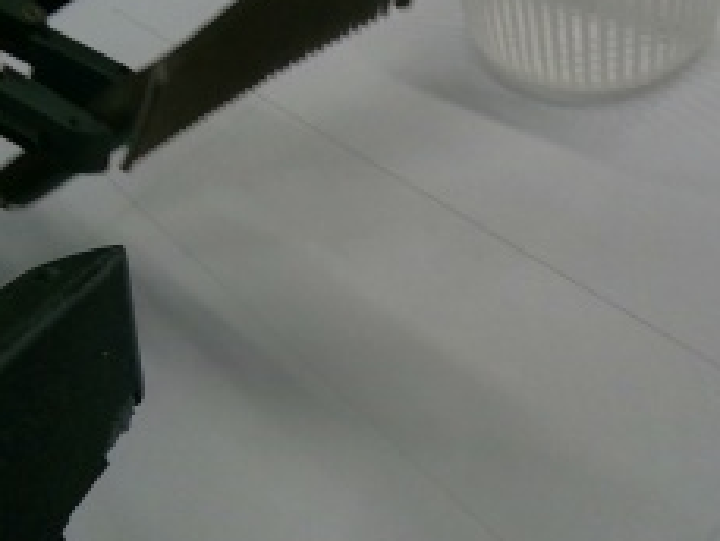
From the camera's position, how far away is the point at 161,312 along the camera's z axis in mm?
322

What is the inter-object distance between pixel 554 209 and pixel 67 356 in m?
0.24

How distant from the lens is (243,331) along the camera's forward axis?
301 mm

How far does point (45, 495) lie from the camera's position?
0.238 feet

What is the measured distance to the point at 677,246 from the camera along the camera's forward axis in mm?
256

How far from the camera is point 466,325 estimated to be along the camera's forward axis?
0.27 m

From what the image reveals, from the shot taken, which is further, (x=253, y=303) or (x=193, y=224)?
(x=193, y=224)

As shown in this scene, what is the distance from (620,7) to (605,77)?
37 mm

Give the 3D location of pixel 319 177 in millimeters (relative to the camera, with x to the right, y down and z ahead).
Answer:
(-20, -46, 341)

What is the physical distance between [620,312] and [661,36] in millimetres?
125

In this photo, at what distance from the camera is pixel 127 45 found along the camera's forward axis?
0.47 metres

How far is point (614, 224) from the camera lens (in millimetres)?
271

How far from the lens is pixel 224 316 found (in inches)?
12.19

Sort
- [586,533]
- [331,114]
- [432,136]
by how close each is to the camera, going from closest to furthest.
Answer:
[586,533], [432,136], [331,114]

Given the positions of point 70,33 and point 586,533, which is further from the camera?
point 70,33

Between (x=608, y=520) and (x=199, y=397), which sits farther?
(x=199, y=397)

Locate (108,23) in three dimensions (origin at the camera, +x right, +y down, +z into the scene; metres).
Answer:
(-0.181, -0.179, 0.499)

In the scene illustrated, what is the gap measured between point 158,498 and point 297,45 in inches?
7.30

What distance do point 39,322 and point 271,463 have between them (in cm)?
20.0

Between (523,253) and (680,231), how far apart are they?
0.06m

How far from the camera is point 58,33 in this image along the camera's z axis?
0.24 metres

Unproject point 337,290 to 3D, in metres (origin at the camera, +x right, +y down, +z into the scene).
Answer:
(-0.009, 0.008, 0.297)

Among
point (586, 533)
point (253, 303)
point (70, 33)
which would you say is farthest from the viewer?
point (70, 33)
